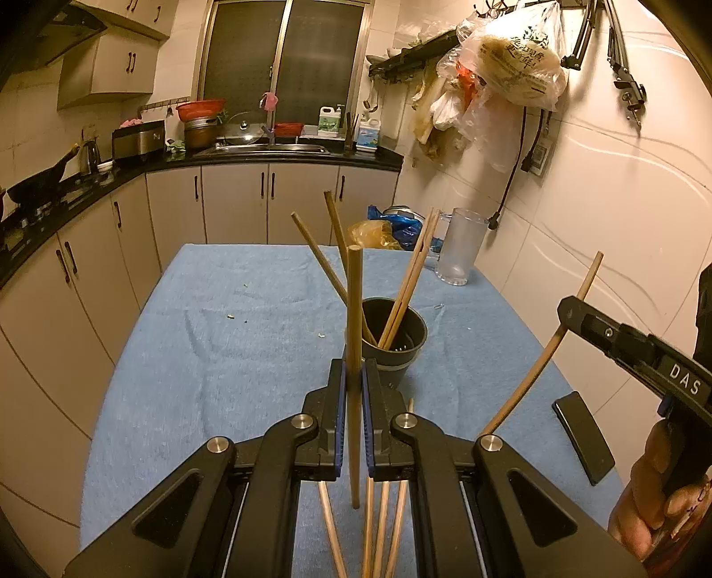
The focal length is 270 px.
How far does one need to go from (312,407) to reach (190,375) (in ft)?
0.90

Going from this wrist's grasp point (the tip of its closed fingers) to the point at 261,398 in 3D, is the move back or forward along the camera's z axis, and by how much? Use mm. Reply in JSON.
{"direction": "forward", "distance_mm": 154}

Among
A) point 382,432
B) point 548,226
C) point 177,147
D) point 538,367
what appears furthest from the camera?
point 177,147

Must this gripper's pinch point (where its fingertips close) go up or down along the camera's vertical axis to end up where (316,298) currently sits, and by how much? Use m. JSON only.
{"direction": "up", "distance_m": 0.033}

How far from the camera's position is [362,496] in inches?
8.30

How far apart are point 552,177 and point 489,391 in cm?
54.4

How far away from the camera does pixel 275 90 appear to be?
56.04 inches

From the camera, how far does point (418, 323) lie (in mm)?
289

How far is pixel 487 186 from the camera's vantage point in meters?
0.74

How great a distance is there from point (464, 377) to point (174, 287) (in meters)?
0.49

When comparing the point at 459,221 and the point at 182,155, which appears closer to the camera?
the point at 459,221

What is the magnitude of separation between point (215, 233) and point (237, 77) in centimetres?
114.2

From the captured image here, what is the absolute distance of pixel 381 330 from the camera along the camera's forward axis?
311 millimetres

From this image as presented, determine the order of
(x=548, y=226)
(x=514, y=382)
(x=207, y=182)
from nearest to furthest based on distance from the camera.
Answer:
(x=514, y=382) < (x=548, y=226) < (x=207, y=182)

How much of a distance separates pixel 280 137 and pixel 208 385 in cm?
175.0

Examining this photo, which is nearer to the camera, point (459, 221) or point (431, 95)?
point (459, 221)

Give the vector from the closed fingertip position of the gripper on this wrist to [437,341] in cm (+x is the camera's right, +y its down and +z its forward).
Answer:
(13.0, 3.4, 27.9)

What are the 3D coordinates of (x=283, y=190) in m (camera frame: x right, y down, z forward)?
(-0.371, -0.553, 1.325)

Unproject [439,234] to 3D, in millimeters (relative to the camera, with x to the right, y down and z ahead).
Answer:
(343, -250, 1043)

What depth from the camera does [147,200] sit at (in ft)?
3.66

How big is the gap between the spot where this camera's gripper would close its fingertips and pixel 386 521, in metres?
0.19

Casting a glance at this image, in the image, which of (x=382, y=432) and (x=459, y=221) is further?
(x=459, y=221)

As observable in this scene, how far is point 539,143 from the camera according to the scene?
19.72 inches

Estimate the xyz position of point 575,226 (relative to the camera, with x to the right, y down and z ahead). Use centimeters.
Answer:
(50.0, -15.9, 45.5)

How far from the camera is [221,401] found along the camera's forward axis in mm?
268

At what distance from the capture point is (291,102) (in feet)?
4.98

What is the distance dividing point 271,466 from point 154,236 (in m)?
1.71
